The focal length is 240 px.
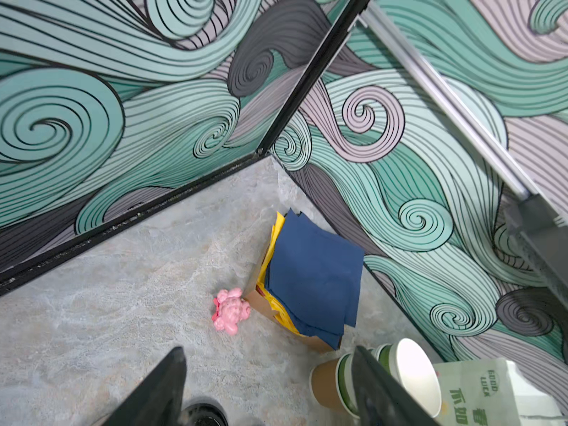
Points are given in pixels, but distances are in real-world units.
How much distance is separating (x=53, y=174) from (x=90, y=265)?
0.139 metres

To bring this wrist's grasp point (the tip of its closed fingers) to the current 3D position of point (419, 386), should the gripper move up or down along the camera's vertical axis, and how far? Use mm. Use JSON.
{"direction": "down", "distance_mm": 167}

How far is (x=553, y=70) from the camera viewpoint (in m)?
0.442

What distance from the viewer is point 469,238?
0.611 m

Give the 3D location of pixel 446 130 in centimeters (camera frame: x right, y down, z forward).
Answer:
(34.9, -16.6, 54.4)

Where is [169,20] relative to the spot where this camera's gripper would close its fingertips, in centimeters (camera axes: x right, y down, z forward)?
(-11.6, -24.7, 16.1)

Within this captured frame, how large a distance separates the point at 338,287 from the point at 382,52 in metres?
0.490

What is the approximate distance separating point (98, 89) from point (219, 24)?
166 millimetres

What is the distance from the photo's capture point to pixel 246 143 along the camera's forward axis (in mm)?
675

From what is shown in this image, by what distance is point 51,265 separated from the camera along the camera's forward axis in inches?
13.16

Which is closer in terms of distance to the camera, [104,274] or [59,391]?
[59,391]

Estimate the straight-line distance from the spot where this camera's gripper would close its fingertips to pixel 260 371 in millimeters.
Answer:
388

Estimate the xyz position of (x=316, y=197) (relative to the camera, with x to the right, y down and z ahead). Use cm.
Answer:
(9.9, -4.3, 77.5)

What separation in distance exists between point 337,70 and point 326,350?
1.946 ft

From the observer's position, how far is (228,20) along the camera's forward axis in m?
0.315

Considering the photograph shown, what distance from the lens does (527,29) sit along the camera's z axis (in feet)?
1.427

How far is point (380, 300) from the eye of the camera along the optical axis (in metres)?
0.695

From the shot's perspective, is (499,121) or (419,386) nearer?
(419,386)

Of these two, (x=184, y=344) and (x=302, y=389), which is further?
(x=302, y=389)

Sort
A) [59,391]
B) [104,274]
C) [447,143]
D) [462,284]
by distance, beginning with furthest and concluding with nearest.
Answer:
1. [462,284]
2. [447,143]
3. [104,274]
4. [59,391]

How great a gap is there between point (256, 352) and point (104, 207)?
364 millimetres

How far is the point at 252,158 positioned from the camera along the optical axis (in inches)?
29.76

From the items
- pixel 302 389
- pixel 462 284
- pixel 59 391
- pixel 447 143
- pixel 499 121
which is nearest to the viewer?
pixel 59 391

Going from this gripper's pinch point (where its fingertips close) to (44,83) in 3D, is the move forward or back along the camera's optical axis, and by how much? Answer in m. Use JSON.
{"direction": "forward", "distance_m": 0.114}

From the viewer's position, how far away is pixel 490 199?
55.6 cm

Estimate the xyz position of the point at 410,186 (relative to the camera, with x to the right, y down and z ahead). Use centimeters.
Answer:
(31.7, -6.1, 62.9)

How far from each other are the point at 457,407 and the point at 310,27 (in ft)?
2.159
